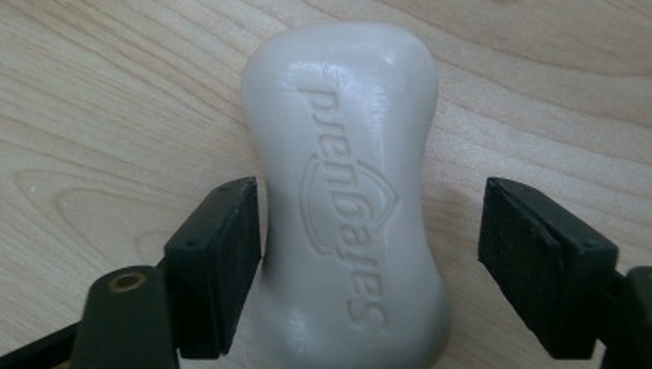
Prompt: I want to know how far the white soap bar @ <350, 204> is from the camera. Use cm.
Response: approx. 8.7 cm

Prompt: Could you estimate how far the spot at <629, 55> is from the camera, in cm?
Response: approx. 11.2 cm

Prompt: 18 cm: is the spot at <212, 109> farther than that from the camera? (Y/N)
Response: N

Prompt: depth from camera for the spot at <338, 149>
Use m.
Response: approx. 0.087 m

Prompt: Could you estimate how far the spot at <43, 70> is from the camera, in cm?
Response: approx. 12.7 cm

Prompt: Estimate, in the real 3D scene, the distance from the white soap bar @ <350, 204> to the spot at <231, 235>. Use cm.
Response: approx. 2.7 cm

